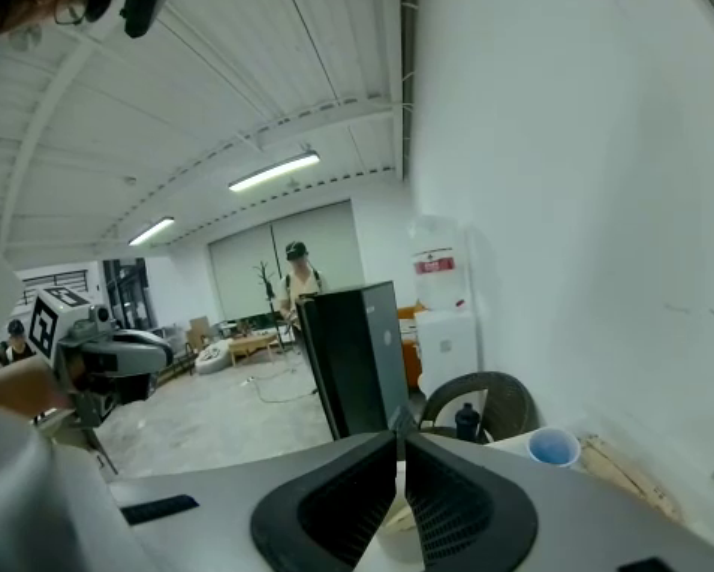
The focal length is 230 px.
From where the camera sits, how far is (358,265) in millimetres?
3979

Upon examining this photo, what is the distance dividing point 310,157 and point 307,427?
2.629 metres

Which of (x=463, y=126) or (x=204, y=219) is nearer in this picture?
(x=463, y=126)

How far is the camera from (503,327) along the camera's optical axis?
2.267 ft

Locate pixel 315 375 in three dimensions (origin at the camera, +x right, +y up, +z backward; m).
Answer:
(-0.237, -0.472, -1.172)

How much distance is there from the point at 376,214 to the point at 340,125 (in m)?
1.793

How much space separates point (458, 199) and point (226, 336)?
487.1 centimetres

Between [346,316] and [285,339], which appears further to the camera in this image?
[285,339]

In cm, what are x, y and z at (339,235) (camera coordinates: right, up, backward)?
(-32.1, 87.5, -402.4)

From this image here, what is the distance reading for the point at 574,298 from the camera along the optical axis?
0.318 meters

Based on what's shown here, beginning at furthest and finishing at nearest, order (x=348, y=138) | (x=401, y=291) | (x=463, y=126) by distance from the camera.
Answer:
(x=401, y=291) → (x=348, y=138) → (x=463, y=126)

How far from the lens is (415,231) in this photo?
3.520ft

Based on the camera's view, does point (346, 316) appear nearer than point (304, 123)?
Yes

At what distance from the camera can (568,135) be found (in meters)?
0.267

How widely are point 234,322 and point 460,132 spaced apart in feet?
16.064

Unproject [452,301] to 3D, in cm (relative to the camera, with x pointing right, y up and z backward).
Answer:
(44.5, -6.7, -99.4)

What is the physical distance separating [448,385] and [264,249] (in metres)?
4.150

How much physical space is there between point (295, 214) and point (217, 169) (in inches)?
71.09

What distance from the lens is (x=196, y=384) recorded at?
10.310 feet

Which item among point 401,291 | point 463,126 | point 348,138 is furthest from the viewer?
point 401,291

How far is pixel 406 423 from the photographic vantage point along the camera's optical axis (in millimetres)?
1210

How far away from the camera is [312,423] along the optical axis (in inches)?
66.08

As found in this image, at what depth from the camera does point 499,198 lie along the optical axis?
61.0 centimetres
